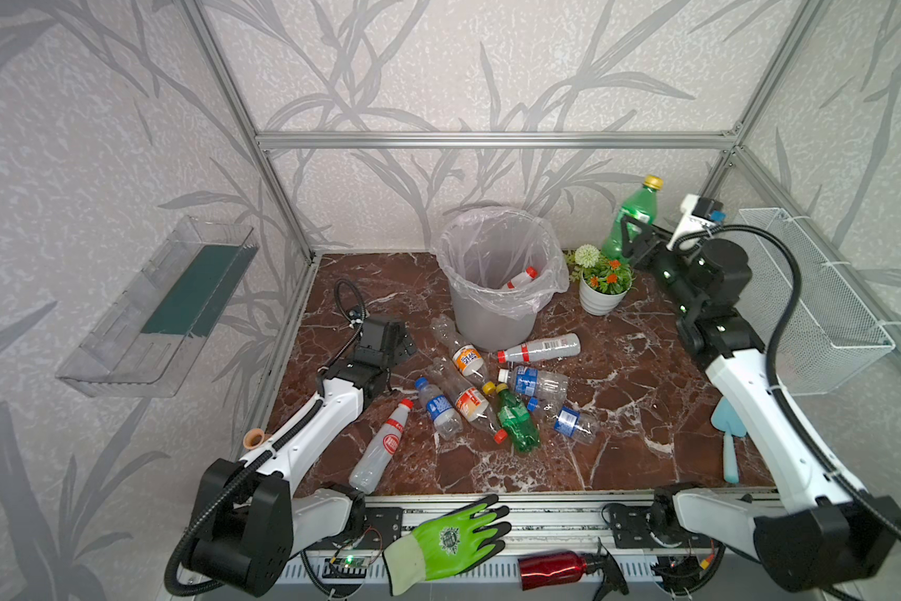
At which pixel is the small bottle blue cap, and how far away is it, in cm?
(441, 411), 85.2 cm
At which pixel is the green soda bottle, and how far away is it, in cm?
(514, 415), 86.1 cm
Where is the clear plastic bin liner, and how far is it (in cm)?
(505, 262), 102.3 cm
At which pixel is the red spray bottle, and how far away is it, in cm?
(579, 563), 68.4 cm
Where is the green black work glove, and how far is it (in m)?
(470, 535), 0.731 m
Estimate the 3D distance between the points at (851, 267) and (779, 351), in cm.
37.3
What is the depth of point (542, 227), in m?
0.90
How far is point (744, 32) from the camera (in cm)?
80.4
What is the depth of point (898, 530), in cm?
36.1
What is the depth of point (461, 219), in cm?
90.7
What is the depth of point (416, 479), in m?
0.81
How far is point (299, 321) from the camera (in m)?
1.09
